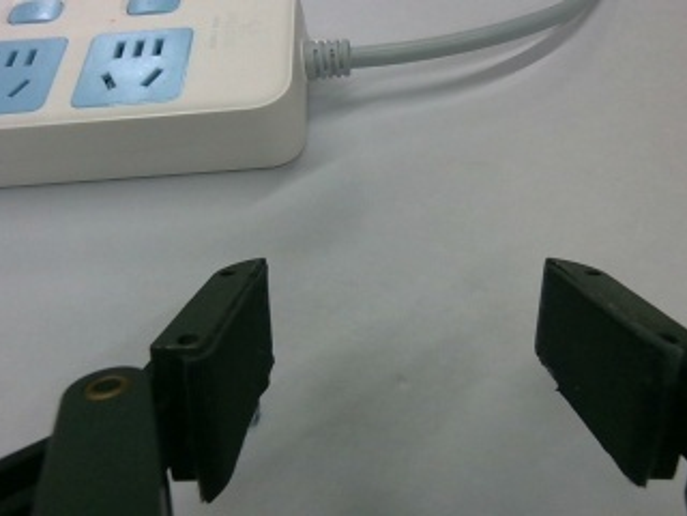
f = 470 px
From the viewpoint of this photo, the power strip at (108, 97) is 14.5 cm away.
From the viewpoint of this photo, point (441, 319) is 13.5 cm away.
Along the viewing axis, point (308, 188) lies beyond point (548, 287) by 7.0 cm.
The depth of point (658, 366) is 6.4 cm.
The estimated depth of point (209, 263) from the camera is 15.0 cm.
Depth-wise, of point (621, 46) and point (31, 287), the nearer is point (31, 287).
